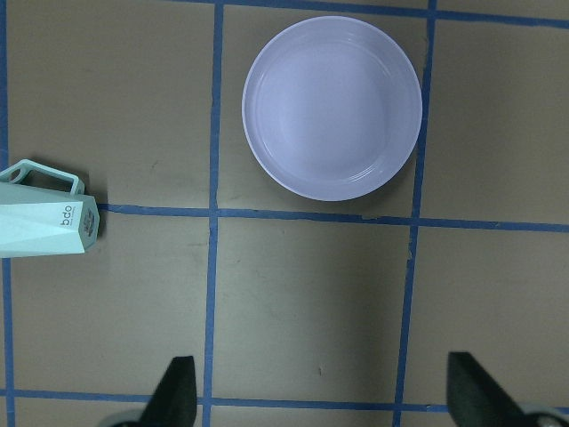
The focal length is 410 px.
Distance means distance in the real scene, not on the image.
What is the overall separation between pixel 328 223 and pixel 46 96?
357mm

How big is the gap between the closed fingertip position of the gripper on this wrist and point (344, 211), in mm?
348

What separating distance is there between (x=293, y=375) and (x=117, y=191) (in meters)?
0.312

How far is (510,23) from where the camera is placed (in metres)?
0.478

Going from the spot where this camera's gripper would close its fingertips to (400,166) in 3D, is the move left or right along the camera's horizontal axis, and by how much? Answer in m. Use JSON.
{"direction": "right", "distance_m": 0.116}

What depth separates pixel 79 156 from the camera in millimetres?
479

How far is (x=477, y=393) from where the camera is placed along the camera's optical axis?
12.1cm

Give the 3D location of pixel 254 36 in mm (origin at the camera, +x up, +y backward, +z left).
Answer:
(203, -470, 37)

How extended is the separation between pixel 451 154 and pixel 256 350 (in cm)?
33.7

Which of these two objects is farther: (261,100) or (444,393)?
(444,393)

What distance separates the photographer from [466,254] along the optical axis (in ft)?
1.671

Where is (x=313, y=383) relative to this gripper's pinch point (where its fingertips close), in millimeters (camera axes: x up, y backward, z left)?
(-156, -362, -21)

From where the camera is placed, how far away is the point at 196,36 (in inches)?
18.41

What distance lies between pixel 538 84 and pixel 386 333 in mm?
351

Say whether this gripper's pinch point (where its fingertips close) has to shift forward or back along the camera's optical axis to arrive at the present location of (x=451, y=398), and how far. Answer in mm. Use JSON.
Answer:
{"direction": "back", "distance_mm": 18}

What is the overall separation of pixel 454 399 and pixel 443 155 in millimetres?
400

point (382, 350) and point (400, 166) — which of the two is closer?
point (400, 166)

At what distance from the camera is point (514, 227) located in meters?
0.507

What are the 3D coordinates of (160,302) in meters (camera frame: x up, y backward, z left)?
(-0.107, -0.503, 0.154)

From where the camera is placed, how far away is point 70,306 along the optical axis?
49.9cm

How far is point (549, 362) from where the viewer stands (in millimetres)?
530

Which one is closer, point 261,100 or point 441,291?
point 261,100

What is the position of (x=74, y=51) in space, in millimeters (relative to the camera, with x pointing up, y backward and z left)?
(185, -465, 240)

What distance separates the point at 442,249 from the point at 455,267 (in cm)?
2.9

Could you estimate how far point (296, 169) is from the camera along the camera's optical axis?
1.575ft
